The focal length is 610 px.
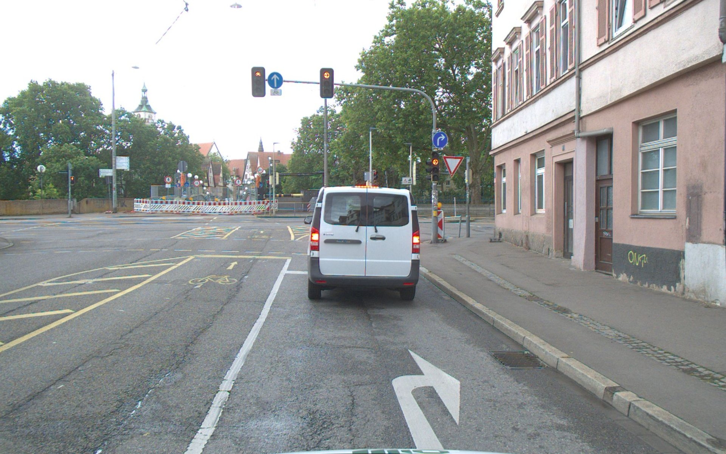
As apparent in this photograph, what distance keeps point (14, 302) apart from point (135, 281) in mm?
2617

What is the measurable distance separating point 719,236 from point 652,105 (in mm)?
3051

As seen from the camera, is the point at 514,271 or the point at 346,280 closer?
the point at 346,280

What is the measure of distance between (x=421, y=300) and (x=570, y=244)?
7510mm

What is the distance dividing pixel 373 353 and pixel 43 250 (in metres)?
16.9

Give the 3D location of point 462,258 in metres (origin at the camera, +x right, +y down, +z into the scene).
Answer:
(2.69, 0.96, 17.64)

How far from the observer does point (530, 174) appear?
19484 millimetres

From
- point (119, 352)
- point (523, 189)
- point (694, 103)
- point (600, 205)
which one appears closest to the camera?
point (119, 352)

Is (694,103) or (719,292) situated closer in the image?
(719,292)

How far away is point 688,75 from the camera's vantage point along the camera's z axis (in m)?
10.4

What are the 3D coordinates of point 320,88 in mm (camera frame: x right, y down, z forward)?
(-1776, -4747, 22523)

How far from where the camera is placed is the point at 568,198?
54.8 feet

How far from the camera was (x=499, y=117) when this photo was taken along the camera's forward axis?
24041 millimetres

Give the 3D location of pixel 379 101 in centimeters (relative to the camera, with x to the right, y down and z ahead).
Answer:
(83, -916, 4843)

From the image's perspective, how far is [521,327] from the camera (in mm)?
7795

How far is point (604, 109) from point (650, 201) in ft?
8.00

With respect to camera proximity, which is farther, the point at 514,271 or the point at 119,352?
the point at 514,271

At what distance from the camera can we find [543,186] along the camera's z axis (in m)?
18.8

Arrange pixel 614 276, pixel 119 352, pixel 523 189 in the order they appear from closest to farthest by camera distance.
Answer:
pixel 119 352, pixel 614 276, pixel 523 189

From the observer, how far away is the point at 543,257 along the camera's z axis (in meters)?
17.2

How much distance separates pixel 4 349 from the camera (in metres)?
6.69

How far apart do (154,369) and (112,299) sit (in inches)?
184

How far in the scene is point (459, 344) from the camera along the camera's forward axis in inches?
290
